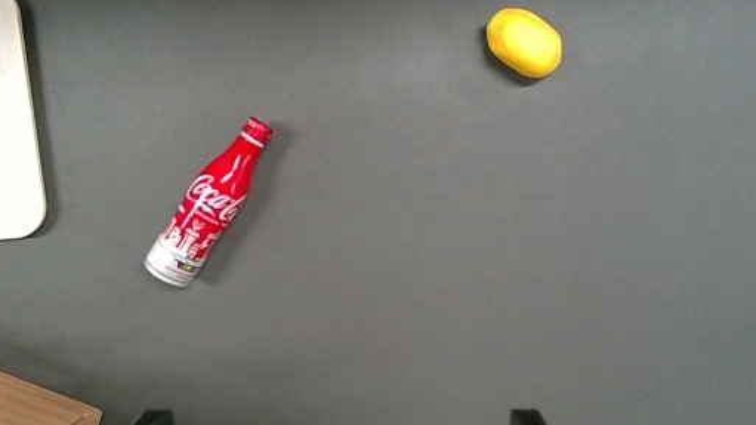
<question>How is the red cola bottle positioned relative to the camera? Give its x, y, z in cm, where the axes are x forward, y left, z up.</question>
<answer>[58.7, 16.9, 2.2]</answer>
<question>The camera defines the axes x forward, y left, z up. What's the position of the yellow lemon relative to it in cm?</question>
<answer>[58.1, -15.7, 18.8]</answer>
